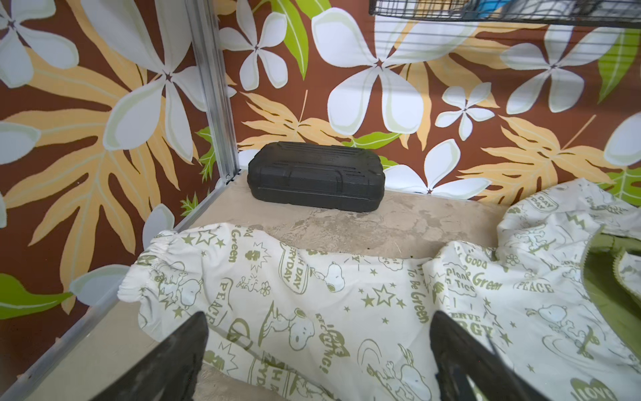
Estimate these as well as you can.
1. how far forward must the claw go to be level with the cloth at pixel (x=250, y=277)
Answer in m.
0.122 m
2. is the cloth at pixel (x=250, y=277) more right than the gripper fingers
Yes or no?
No
